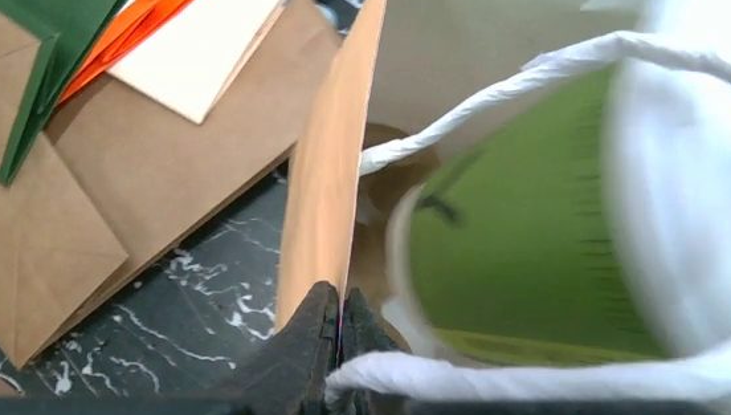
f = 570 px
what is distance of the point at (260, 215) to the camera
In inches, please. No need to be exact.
Roughly 16 in.
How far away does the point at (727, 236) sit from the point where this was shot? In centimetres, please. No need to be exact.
The point at (727, 236) sits about 8 cm away.
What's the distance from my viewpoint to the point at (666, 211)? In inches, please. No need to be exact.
3 in from the camera.
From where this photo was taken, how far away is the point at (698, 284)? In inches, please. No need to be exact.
I'd say 3 in.
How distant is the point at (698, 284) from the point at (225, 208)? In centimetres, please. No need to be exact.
Looks like 36 cm.
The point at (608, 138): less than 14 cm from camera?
Yes.
